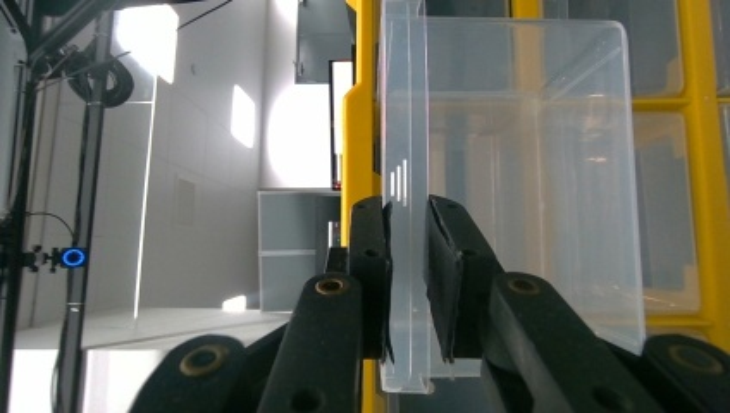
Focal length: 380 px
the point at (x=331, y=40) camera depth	421 centimetres
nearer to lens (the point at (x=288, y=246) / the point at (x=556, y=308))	the point at (x=556, y=308)
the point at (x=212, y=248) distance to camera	317 centimetres
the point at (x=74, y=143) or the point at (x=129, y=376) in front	the point at (x=129, y=376)
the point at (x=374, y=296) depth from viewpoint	8 centimetres
